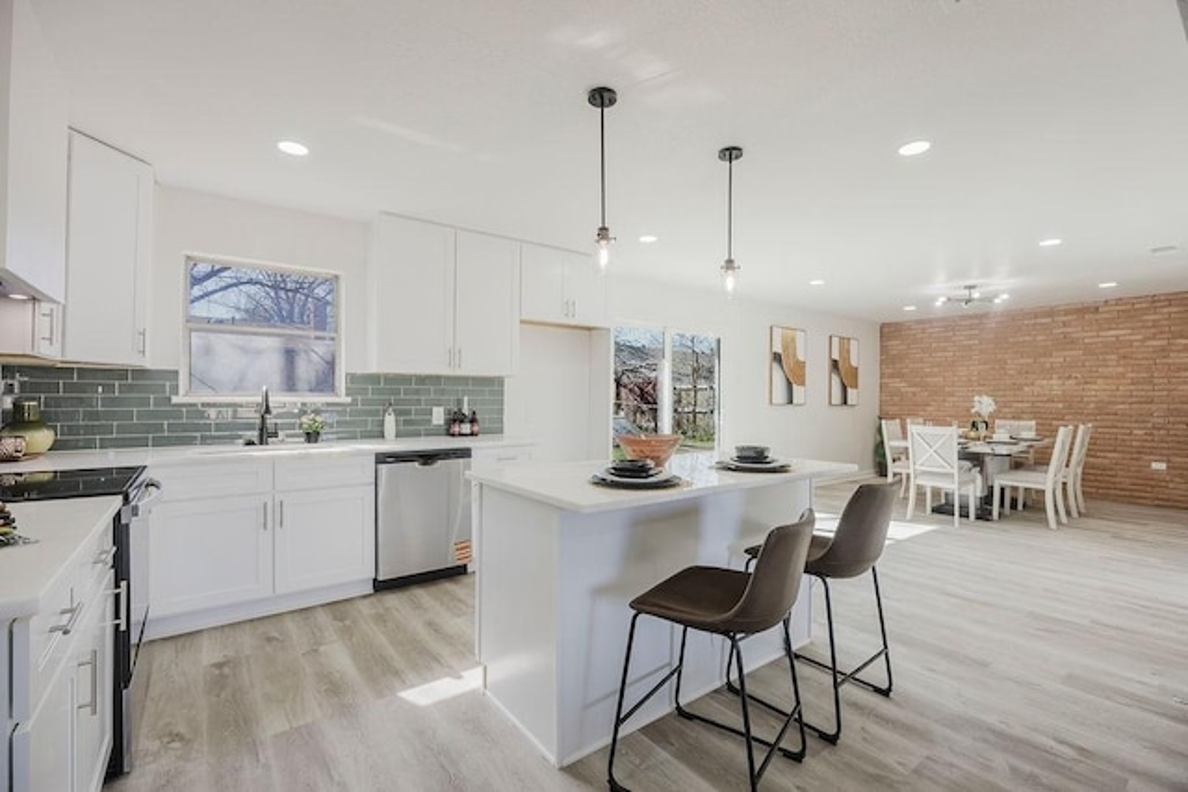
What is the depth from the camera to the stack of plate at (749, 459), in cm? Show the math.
Edge pixels: (716, 462), (791, 467)
True size across the view ~ 32.3 cm
Size in the image = sqrt((791 - 716)**2 + (467 - 462)**2) = 75 px
Focal length ~ 560 px
Depth = focal length * true size / size in the image = 560 * 32.3 / 75 = 241.2 cm
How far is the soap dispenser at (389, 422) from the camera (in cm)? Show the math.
Edge pixels: (389, 403), (389, 440)
True size across the view ~ 25.8 cm
Size in the image = 440 - 403 = 37 px
Depth = focal length * true size / size in the image = 560 * 25.8 / 37 = 390.5 cm
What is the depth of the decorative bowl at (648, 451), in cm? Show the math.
Edge pixels: (616, 440), (680, 441)
True size across the view ~ 24.7 cm
Size in the image = sqrt((680 - 616)**2 + (441 - 440)**2) = 64 px
Depth = focal length * true size / size in the image = 560 * 24.7 / 64 = 216.1 cm
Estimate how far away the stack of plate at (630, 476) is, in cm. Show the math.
Edge pixels: (589, 478), (682, 478)
True size across the view ~ 32.4 cm
Size in the image = 682 - 589 = 93 px
Depth = focal length * true size / size in the image = 560 * 32.4 / 93 = 195.1 cm
